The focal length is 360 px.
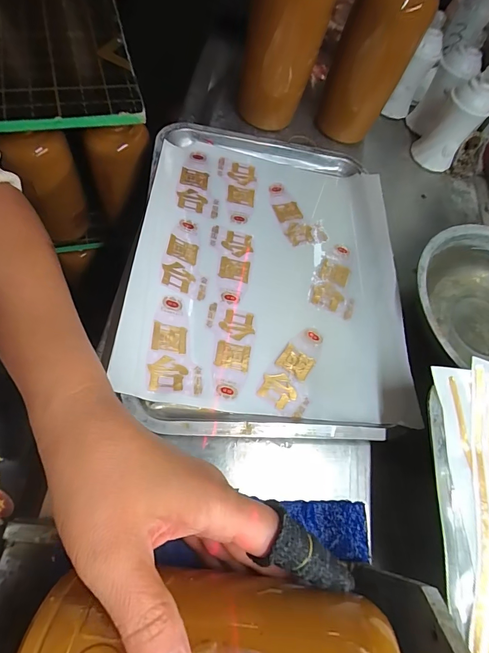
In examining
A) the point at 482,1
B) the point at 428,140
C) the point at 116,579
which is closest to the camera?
the point at 116,579

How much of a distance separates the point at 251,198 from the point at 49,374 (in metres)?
0.306

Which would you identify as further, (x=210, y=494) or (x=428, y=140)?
(x=428, y=140)

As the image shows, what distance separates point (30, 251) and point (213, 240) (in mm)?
182

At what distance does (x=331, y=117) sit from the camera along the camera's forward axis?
0.475 meters

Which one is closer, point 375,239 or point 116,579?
point 116,579

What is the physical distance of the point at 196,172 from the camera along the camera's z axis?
407 mm

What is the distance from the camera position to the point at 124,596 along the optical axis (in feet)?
0.448

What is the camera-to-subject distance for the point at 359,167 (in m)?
0.448

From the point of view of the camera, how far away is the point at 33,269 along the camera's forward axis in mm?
225

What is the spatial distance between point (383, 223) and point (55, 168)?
16.23 inches

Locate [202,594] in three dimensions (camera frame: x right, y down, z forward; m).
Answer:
(-0.020, 0.129, 0.173)

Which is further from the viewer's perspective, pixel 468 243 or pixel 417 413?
pixel 468 243

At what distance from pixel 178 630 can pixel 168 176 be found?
0.380m

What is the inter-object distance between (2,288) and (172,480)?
0.499 feet

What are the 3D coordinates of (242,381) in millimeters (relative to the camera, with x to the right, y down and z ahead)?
(-2, 49, 317)

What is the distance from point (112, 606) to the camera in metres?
0.137

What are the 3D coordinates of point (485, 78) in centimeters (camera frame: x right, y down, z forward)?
(28.7, -29.5, 42.8)

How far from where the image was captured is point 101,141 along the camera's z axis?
1.442 feet

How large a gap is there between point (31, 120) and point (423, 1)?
16.68 inches

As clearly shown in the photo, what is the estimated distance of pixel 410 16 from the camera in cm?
37.7

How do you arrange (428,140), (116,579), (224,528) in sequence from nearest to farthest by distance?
(116,579) < (224,528) < (428,140)

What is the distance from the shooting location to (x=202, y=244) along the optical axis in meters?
0.372
